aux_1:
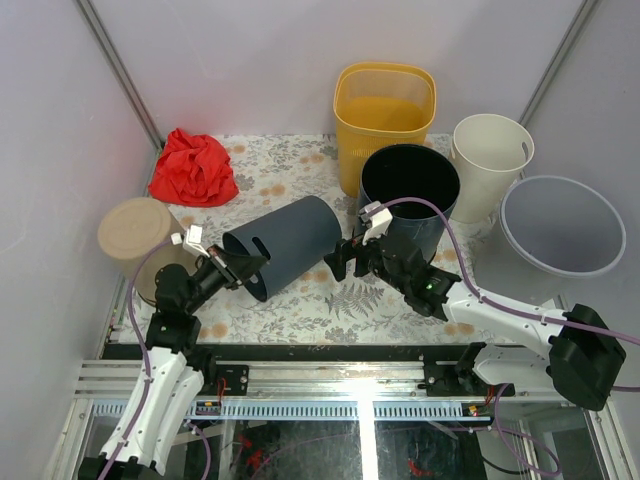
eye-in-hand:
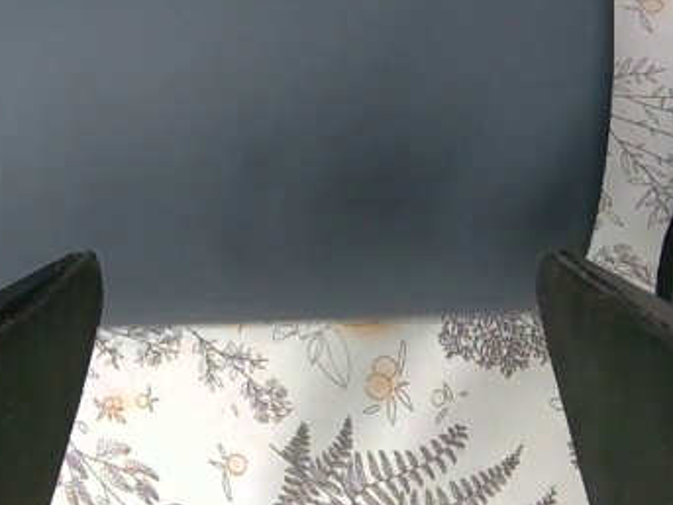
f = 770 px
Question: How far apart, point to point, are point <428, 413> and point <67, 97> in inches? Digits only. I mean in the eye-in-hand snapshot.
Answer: 7.5

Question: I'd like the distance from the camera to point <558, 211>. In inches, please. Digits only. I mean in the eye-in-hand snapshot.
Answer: 7.6

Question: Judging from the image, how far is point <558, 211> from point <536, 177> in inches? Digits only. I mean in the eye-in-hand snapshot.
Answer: 0.4

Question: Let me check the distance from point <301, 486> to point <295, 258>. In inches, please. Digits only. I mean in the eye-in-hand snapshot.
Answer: 5.6

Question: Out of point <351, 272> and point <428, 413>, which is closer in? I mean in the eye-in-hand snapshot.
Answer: point <351, 272>

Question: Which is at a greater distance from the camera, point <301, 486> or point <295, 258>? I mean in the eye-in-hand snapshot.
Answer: point <301, 486>

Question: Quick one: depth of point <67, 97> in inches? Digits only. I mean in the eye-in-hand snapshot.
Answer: 7.0

